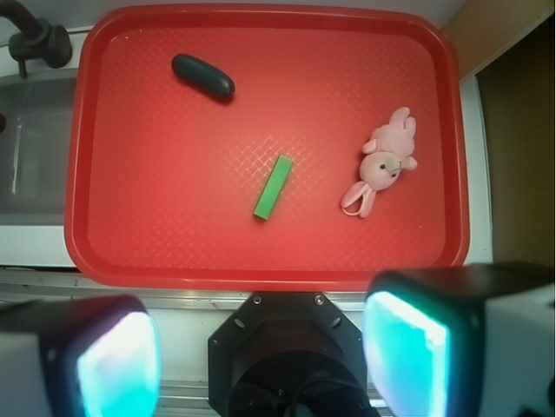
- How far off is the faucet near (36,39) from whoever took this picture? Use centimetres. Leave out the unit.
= 27.1
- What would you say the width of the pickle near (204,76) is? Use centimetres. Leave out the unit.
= 2.6
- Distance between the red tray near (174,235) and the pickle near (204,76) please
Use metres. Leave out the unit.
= 0.165
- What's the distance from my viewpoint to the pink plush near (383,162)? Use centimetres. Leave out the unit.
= 27.8
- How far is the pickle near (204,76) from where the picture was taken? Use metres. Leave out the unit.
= 0.285
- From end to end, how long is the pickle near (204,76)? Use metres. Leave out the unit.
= 0.072
